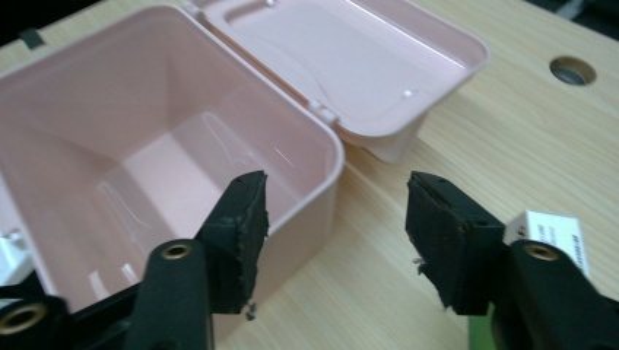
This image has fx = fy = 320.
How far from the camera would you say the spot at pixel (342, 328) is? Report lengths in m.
The camera is 0.246 meters from the spot at pixel (342, 328).
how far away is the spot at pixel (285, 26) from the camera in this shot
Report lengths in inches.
It's roughly 11.3 inches from the lens.
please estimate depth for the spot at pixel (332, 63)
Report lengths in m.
I'd say 0.262 meters.
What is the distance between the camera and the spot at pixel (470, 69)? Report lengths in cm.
24.6 centimeters.
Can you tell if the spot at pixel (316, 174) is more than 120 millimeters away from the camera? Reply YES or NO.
YES.
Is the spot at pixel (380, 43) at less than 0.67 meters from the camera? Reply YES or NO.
YES.
